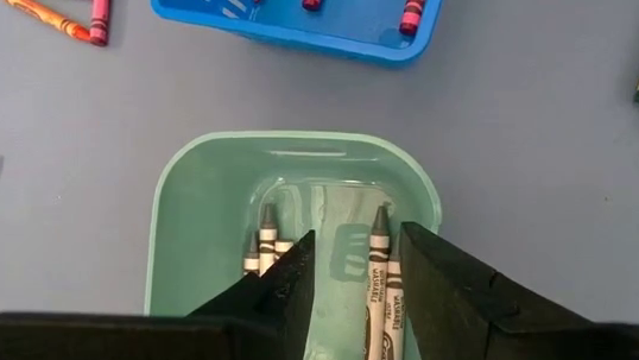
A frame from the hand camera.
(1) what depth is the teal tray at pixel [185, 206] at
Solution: 15.4 cm or so.
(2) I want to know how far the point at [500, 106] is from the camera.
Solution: About 16.6 cm.
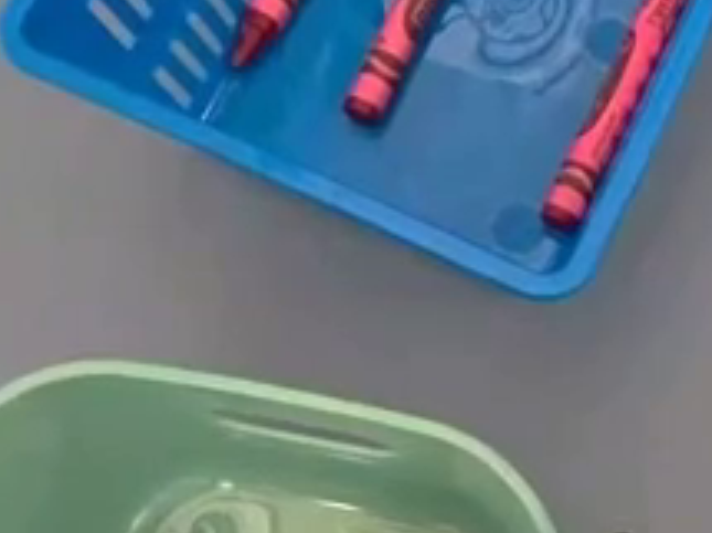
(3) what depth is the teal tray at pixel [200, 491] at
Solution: 22.9 cm or so.
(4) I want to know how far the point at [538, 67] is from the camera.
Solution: About 24.7 cm.
